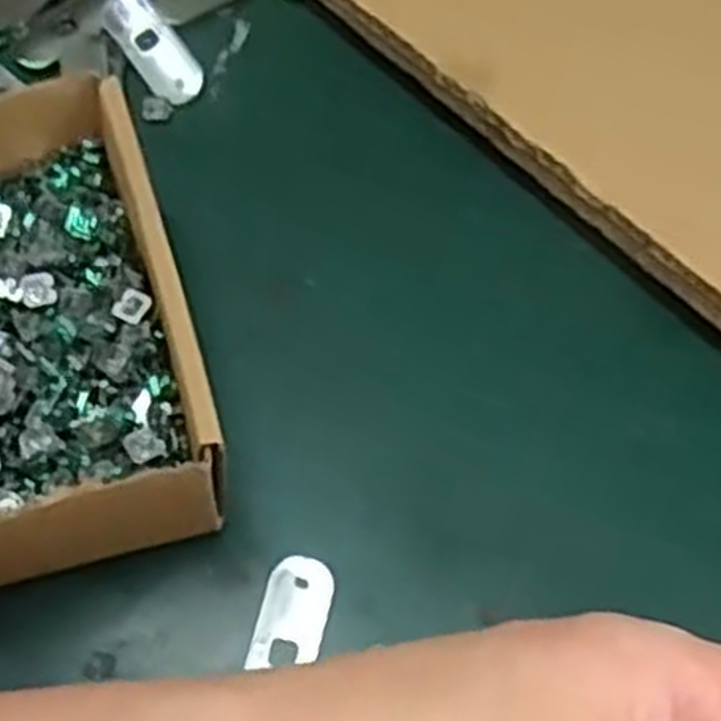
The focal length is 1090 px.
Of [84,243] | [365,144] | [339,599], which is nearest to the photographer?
[339,599]

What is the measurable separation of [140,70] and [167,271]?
0.13 m

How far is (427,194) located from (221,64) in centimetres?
9.2

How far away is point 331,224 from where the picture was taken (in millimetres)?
372

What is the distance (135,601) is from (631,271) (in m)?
0.18

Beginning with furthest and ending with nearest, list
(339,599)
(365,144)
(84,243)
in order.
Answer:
1. (365,144)
2. (84,243)
3. (339,599)

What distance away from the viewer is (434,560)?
0.31 meters

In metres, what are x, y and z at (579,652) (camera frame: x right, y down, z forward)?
(0.042, 0.056, 0.210)

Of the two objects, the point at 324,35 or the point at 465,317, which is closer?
the point at 465,317

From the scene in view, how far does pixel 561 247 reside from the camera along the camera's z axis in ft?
1.19

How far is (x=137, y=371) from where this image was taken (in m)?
0.31

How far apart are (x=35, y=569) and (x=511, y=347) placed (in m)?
0.16

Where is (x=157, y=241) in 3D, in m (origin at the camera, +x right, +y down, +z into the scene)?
(-0.056, -0.033, 0.303)

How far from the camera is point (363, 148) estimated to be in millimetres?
386

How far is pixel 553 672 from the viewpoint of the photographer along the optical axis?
0.677 ft

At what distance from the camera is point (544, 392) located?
1.109ft

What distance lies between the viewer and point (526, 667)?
0.678 ft

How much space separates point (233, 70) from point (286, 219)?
0.07 meters

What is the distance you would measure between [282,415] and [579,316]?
0.10 m

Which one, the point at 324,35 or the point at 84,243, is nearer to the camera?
the point at 84,243

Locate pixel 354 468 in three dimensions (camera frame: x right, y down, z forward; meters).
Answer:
(-0.002, 0.032, 0.323)

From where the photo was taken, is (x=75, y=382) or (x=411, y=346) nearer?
(x=75, y=382)

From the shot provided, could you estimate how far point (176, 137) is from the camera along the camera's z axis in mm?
387
